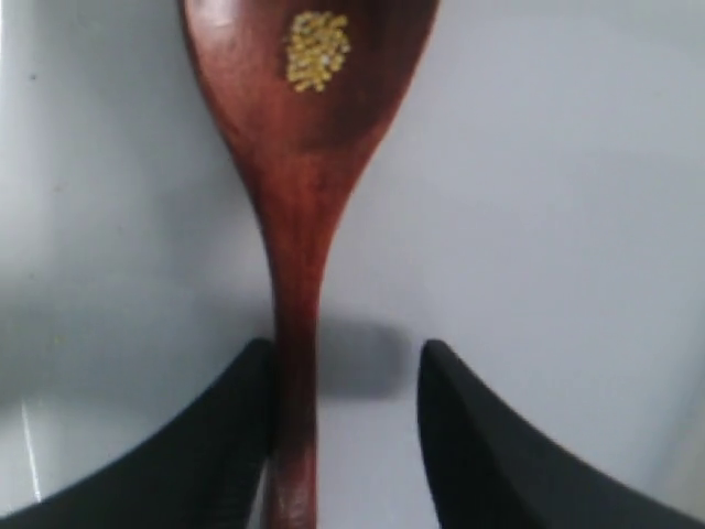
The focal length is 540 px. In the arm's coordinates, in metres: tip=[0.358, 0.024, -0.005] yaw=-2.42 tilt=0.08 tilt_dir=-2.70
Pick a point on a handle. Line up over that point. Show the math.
Handle: pixel (295, 331)
Spot straight below the gripper: (345, 368)
Offset right in the picture ≈ -0.011 m
Offset up in the picture ≈ 0.021 m
Picture right, in the arm's axes = (cos(yaw), sin(yaw)) = (cos(-2.42), sin(-2.42)) = (-0.751, -0.661)
Picture up, in the arm's axes = (-sin(yaw), cos(yaw)) = (0.661, -0.751)
Move = offset right * picture right + offset up * picture up = -0.011 * (-0.751, -0.661) + 0.021 * (0.661, -0.751) = (0.022, -0.009) m
New position = tip + move = (0.358, 0.024) + (0.022, -0.009) = (0.380, 0.015) m
Length of the move = sqrt(0.022^2 + (-0.009)^2) = 0.024 m
Lined up before moving (within 0.02 m)? 0.024 >= 0.02, so no
